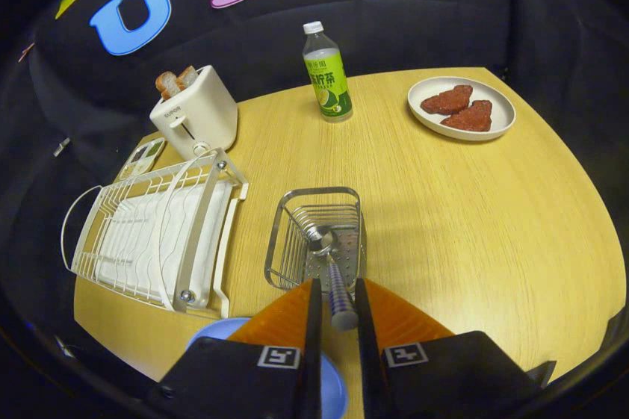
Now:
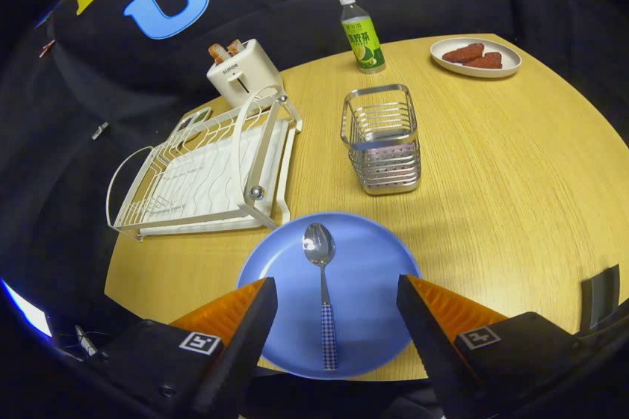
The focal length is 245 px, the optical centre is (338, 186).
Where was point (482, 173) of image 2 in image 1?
[439, 282]
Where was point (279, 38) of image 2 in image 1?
[241, 62]
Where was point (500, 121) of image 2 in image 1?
[474, 208]
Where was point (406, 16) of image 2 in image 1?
[386, 41]
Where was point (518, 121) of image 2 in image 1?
[496, 208]
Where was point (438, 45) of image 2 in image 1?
[418, 88]
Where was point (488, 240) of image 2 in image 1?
hidden
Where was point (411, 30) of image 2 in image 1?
[390, 59]
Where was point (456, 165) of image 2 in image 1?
[411, 270]
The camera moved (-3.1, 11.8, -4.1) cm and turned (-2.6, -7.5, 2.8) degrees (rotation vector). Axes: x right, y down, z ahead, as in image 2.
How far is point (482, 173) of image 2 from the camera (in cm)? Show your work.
Same point in image 1: (439, 282)
Lens distortion: too large to triangulate
Depth by eye ≈ 25.5 cm
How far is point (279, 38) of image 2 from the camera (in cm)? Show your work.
Same point in image 1: (241, 62)
Lens distortion: too large to triangulate
Depth by eye ≈ 61.1 cm
